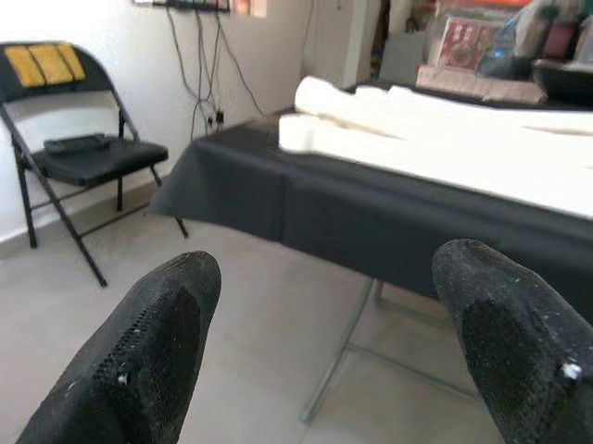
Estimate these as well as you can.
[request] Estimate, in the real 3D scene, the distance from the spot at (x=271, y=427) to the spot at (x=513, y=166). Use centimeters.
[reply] They're about 81.3 cm apart.
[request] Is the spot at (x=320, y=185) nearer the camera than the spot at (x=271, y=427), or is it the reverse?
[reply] Going with the spot at (x=320, y=185).
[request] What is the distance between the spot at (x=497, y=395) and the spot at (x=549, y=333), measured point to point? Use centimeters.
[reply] Best guess: 1.9 cm.
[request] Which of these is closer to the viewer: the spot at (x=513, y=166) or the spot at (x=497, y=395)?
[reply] The spot at (x=497, y=395) is closest.
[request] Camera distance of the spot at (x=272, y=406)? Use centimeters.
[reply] Looks like 96.0 cm.
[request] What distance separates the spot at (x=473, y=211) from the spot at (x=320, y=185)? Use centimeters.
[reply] I get 16.9 cm.
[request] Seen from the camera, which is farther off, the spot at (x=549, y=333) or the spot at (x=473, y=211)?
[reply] The spot at (x=473, y=211) lies farther out.
